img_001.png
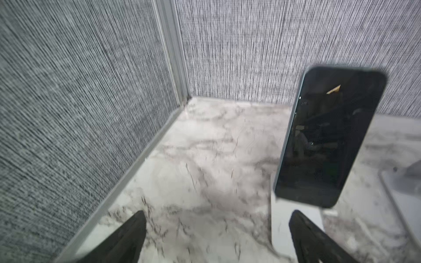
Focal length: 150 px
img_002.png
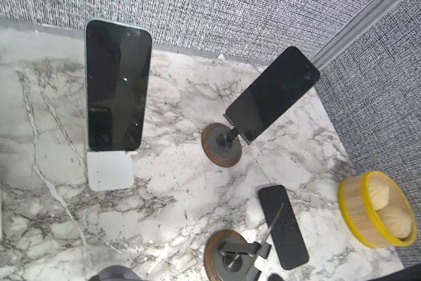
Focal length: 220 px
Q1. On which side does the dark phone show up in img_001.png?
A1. Right.

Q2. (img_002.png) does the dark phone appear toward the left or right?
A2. Left.

